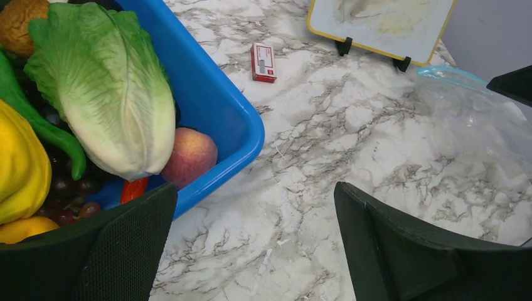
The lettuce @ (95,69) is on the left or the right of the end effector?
From the hand's current position, the lettuce @ (95,69) is to the left.
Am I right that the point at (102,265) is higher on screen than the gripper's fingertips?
No.
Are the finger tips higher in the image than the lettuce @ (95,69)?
No.
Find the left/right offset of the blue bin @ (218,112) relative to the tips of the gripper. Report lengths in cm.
To be in line with the blue bin @ (218,112), the fingertips should slide 4.8 centimeters to the left.
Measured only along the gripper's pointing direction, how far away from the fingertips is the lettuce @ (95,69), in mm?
The lettuce @ (95,69) lies ahead of the gripper tips, along the gripper axis, by 127 millimeters.
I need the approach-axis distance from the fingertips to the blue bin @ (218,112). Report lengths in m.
The axial distance from the jaws to the blue bin @ (218,112) is 0.154 meters.
